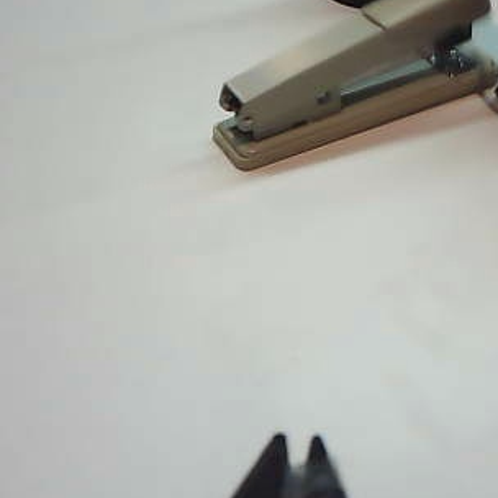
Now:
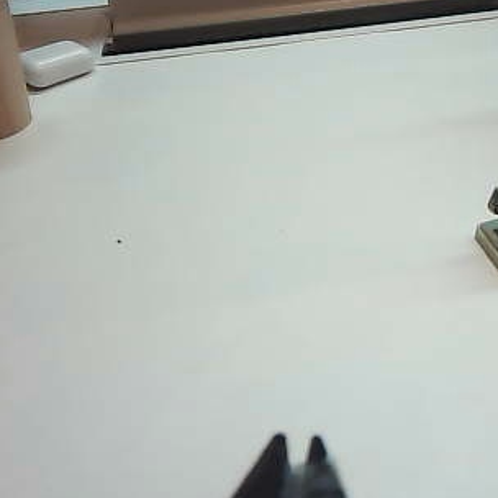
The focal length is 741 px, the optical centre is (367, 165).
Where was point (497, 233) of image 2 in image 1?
[232, 131]
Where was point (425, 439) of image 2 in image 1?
[158, 345]
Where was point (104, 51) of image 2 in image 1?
out of view
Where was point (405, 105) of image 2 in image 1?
[136, 13]
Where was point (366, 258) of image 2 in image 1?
[92, 174]
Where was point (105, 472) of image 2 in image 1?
out of view
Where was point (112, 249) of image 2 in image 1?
out of view
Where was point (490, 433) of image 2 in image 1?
[227, 326]
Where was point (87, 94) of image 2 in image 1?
out of view
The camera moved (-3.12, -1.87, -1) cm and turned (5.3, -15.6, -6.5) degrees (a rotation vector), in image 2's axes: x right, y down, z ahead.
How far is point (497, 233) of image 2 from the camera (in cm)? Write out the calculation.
Match in image 1: (232, 131)
Lens distortion: small
Corrected for the turn = (232, 131) rotated by (-5.3, 15.6, 6.5) degrees = (436, 196)
Disparity in x = 436 - 497 = -61 px
Pixels from centre = 436 - 367 = 69 px
Depth = (focal length · move right - pixels from centre · move ahead) / disparity = (741 · (-3.12) - 69 · (-1)) / (-61) = (-2311.92 - (-69)) / (-61) = -2242.92 / (-61) = 36.8 cm
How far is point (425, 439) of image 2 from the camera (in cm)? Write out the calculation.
Match in image 1: (158, 345)
Lens distortion: small
Corrected for the turn = (158, 345) rotated by (-5.3, 15.6, 6.5) degrees = (340, 397)
Disparity in x = 340 - 425 = -85 px
Pixels from centre = 340 - 367 = -27 px
Depth = (focal length · move right - pixels from centre · move ahead) / disparity = (741 · (-3.12) - (-27) · (-1)) / (-85) = (-2311.92 - 27) / (-85) = -2338.92 / (-85) = 27.5 cm
